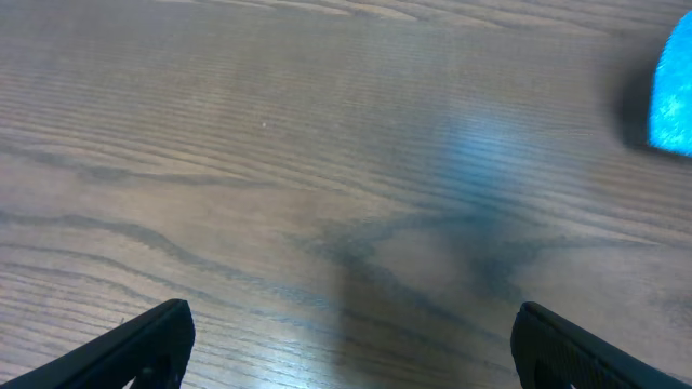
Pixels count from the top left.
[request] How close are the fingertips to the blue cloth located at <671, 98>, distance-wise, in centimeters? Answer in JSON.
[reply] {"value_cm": 23.9}
